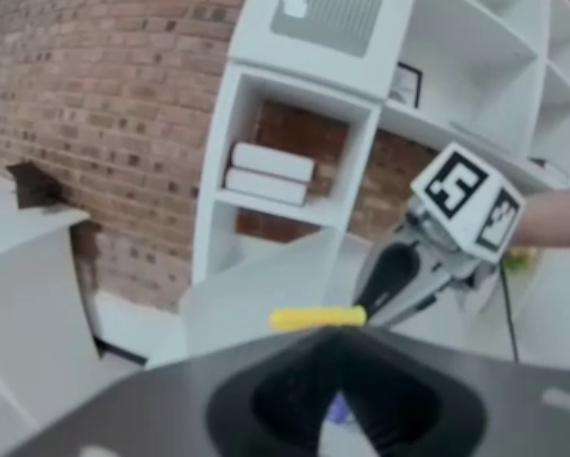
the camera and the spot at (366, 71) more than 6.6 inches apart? yes
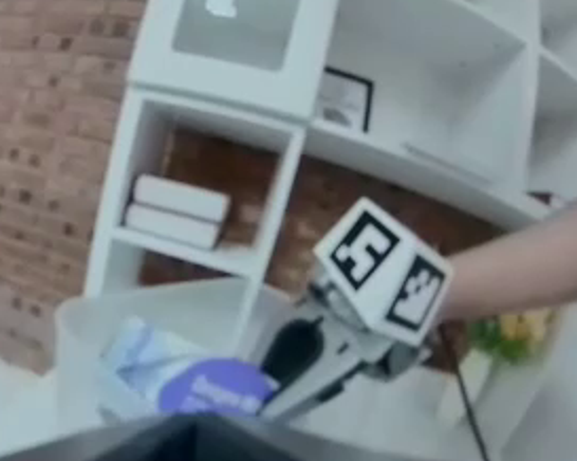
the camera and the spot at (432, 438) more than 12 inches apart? yes
